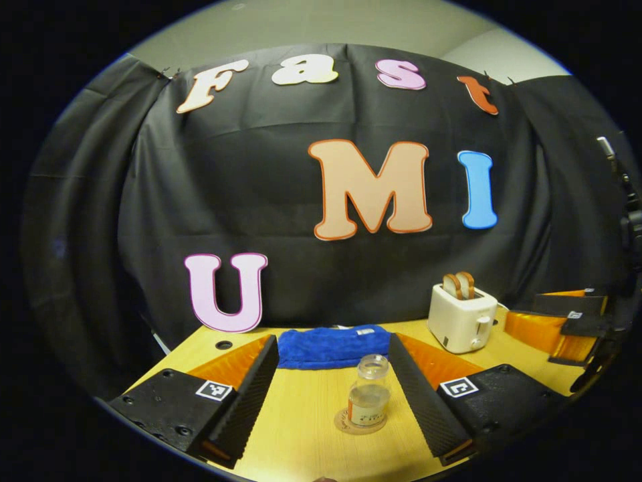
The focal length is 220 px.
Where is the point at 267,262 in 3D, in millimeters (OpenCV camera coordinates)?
(-152, 70, 594)

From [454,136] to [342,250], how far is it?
22.44 inches

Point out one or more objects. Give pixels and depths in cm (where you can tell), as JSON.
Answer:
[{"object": "round coaster", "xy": [346, 423]}, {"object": "water bottle", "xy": [369, 394]}, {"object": "table", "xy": [306, 415]}, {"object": "folded blue towel", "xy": [333, 346], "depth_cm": 48.4}, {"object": "white toaster", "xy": [461, 314], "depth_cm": 37.9}]

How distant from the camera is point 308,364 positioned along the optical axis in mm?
428

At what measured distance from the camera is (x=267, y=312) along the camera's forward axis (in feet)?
2.045

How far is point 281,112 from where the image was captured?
52.2 cm

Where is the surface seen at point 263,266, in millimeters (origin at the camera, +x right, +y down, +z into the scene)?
(-166, 83, 593)

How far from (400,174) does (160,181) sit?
0.783 meters

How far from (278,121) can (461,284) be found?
0.713m

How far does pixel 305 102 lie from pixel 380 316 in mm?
799

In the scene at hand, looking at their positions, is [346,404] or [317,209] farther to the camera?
[317,209]

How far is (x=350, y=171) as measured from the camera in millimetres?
535

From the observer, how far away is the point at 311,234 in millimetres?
581

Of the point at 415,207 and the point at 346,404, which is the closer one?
the point at 346,404

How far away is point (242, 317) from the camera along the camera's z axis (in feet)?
1.962

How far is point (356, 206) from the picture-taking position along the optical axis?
554 millimetres

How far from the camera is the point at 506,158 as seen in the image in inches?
19.28

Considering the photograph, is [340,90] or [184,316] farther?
[184,316]
